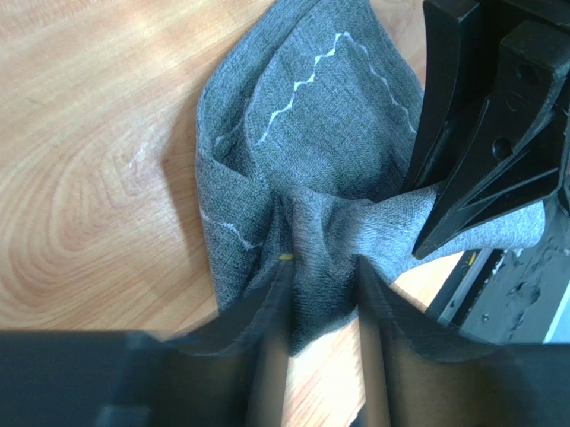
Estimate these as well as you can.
Input: Which one is closer up, the point at x=504, y=316 or the point at x=314, y=185?
a. the point at x=504, y=316
b. the point at x=314, y=185
Output: b. the point at x=314, y=185
Input: Next: the point at x=364, y=179 or the point at x=91, y=60, which is closer to the camera?
a. the point at x=91, y=60
b. the point at x=364, y=179
Output: a. the point at x=91, y=60
Input: Camera distance of the napkin at x=326, y=134?
a. 0.124 m
b. 0.192 m
Output: b. 0.192 m
Input: Let me know how far beyond the point at x=501, y=58 the point at x=323, y=200 sits along the viewing direction.
a. 0.028 m
b. 0.045 m
Output: b. 0.045 m
